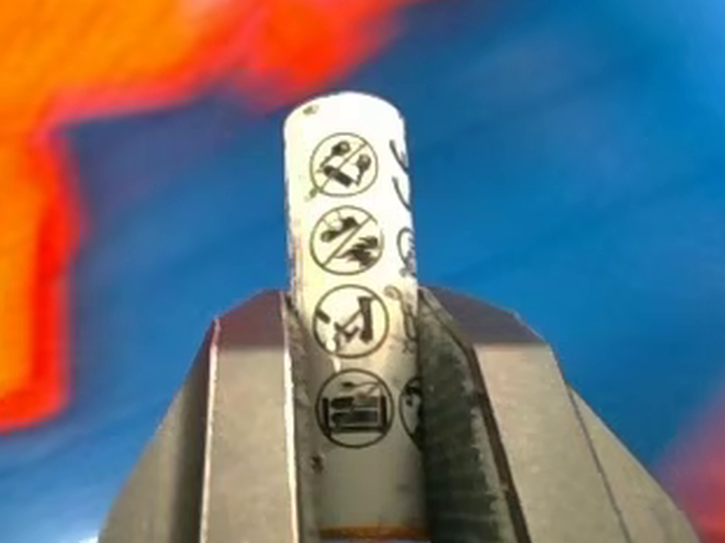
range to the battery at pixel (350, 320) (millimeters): 96
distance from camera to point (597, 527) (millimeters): 67
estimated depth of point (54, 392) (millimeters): 183
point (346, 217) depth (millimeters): 103
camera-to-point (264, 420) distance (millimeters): 73
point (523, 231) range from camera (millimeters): 184
